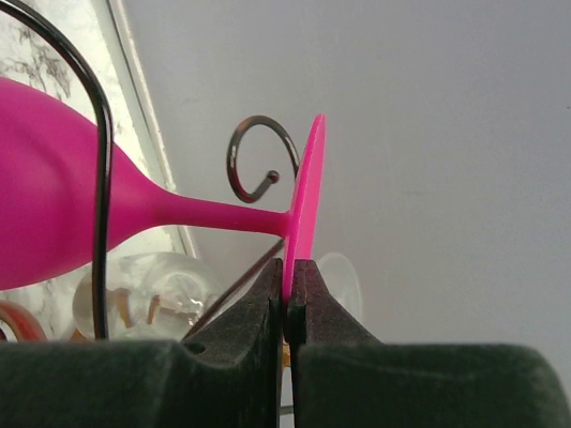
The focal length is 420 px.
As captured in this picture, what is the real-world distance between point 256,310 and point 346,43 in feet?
1.257

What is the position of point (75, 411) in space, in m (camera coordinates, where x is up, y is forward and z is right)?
(-0.015, 0.032, -0.016)

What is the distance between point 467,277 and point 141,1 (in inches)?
19.55

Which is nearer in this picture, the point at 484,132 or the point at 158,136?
the point at 484,132

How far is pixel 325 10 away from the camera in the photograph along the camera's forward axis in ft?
1.363

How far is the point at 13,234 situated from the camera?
0.425 ft

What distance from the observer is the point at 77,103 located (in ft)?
1.535

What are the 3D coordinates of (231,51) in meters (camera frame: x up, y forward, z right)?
(0.185, 0.481, -0.060)

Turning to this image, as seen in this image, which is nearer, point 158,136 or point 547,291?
point 547,291

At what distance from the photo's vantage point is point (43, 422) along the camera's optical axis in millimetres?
32

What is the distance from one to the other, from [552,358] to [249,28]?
49.4 centimetres

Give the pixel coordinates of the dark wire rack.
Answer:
(101, 220)

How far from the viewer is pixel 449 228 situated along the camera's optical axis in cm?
44.4

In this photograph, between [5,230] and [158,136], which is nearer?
[5,230]

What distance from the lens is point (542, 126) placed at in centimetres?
36.5

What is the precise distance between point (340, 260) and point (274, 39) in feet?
0.881

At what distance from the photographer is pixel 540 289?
0.423 meters

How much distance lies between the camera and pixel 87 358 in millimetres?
34

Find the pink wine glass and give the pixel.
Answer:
(40, 210)
